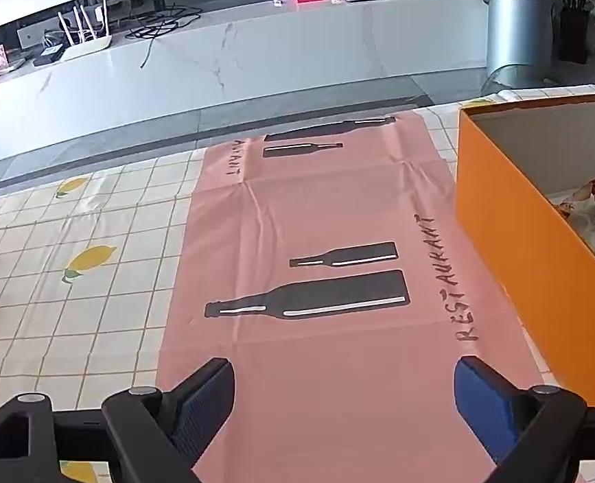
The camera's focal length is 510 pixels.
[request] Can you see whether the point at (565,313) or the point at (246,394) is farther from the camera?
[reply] the point at (246,394)
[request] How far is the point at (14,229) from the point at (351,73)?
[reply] 146.7 centimetres
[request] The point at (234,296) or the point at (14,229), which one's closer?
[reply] the point at (234,296)
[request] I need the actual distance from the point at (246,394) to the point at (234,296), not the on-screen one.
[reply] 10.9 centimetres
